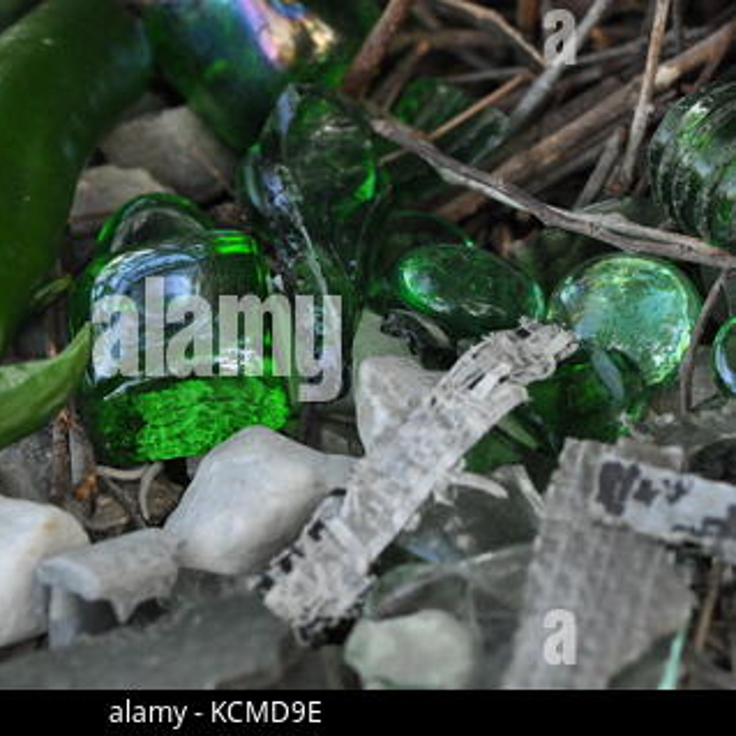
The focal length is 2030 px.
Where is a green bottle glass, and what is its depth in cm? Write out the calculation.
Position in the image: (164, 356)
Opposite edges: (167, 457), (190, 227)
Size in the image = sqrt((190 - 167)**2 + (457 - 227)**2) = 231 px
Real size ~ 3.0 cm
Distance = focal length * real size / size in the image = 2030 * 3.0 / 231 = 26.4 cm
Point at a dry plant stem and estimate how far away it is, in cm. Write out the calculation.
Position in the image: (695, 342)
Opposite edges: (679, 411), (723, 271)
Size in the image = sqrt((723 - 679)**2 + (411 - 271)**2) = 147 px
Real size ~ 1.9 cm
Distance = focal length * real size / size in the image = 2030 * 1.9 / 147 = 26.2 cm
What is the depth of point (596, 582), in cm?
22.9
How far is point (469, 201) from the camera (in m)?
0.306
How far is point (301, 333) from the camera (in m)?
0.272
